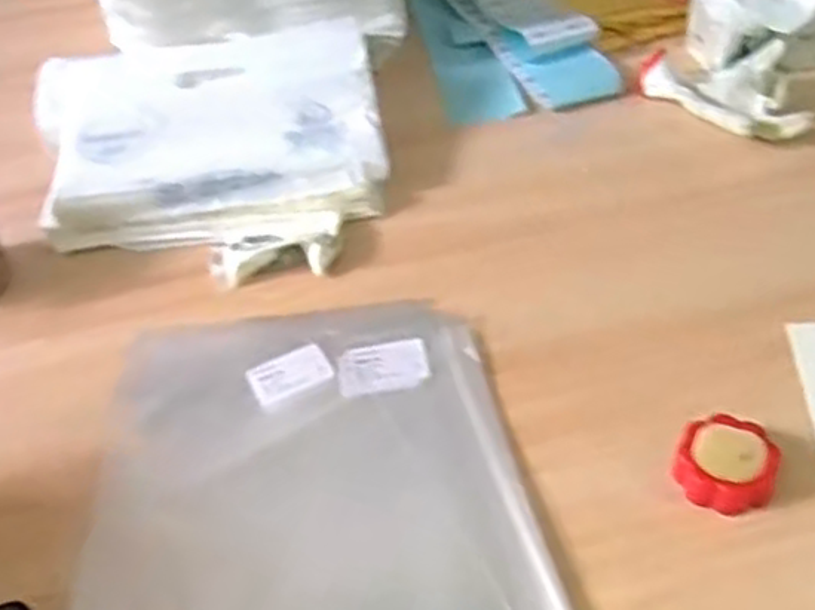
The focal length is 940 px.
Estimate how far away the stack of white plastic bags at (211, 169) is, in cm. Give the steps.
Edges: (42, 138), (384, 141)
True span ≈ 31.8 cm
Span in pixels = √((384 - 42)² + (141 - 138)²) = 342 px
Depth = focal length × true span / span in pixels = 940 × 31.8 / 342 = 87.4 cm
